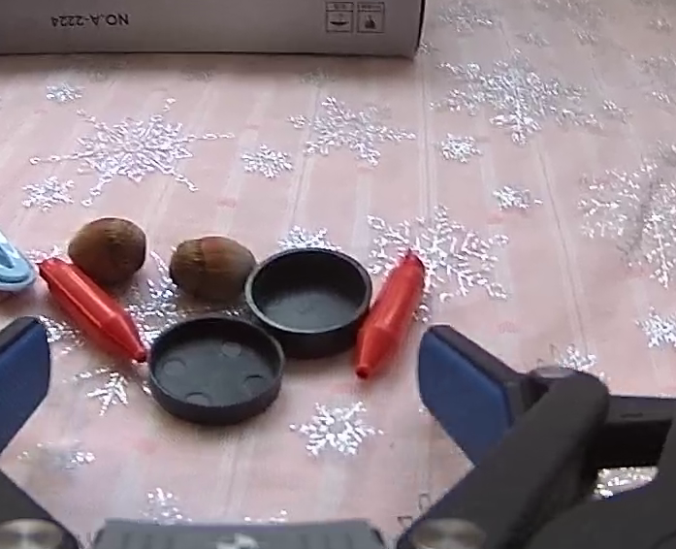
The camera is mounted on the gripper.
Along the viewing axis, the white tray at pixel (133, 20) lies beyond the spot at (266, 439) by 137 millimeters.
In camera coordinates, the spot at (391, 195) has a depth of 245 millimeters.
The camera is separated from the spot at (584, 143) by 274 millimeters.
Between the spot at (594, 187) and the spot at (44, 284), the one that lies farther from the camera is the spot at (594, 187).
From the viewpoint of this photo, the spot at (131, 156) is 253 millimeters away.
